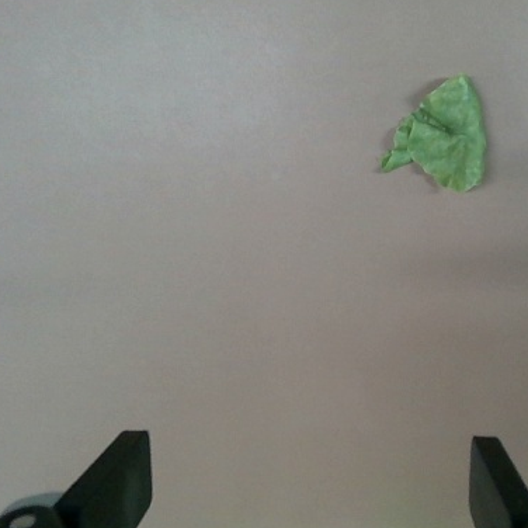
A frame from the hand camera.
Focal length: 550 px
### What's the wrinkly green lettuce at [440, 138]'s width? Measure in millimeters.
I'd put it at 84 millimeters.

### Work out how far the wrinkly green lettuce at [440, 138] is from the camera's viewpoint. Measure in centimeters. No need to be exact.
Estimated at 54 centimeters.

